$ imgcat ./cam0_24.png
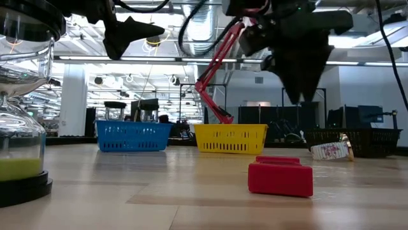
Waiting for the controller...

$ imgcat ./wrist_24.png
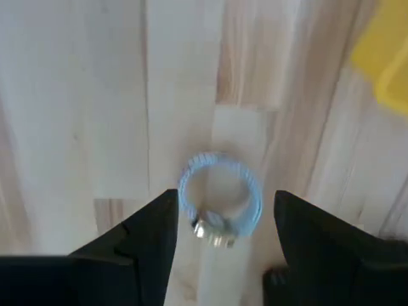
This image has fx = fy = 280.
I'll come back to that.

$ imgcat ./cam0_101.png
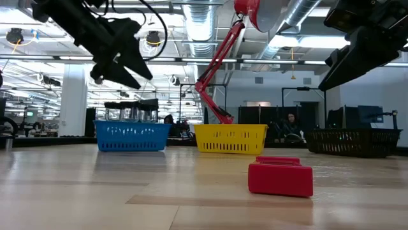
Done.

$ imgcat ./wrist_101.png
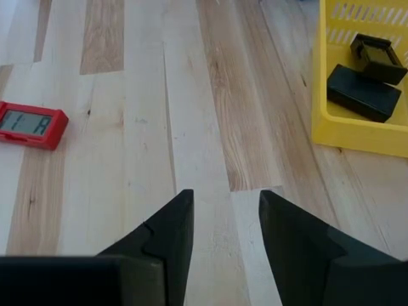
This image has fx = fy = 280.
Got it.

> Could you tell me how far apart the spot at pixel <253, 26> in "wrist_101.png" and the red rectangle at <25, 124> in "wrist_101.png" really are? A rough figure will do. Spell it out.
twenty-six centimetres
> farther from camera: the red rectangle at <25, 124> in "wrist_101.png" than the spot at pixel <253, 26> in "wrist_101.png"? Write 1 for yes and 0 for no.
0
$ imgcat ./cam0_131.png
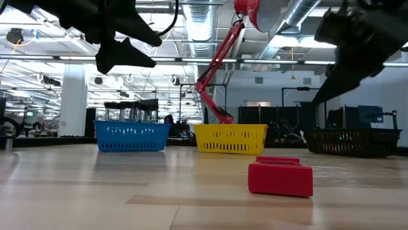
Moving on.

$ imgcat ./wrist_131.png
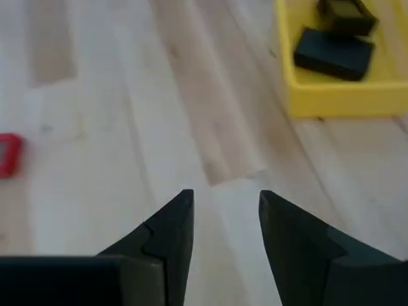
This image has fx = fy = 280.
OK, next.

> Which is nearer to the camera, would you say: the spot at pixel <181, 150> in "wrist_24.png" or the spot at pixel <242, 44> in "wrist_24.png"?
the spot at pixel <242, 44> in "wrist_24.png"
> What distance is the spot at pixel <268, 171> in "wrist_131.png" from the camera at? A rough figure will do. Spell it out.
twenty-one centimetres
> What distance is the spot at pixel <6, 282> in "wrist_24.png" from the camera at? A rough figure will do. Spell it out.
four centimetres
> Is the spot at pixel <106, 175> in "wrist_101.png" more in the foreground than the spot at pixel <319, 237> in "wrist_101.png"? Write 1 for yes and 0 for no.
0
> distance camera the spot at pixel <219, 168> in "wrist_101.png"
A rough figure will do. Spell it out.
twenty-four centimetres
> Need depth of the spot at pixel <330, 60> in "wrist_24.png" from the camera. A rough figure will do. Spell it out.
seventeen centimetres
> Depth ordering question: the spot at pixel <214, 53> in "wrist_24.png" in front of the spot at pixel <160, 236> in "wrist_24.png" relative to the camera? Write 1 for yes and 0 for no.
0
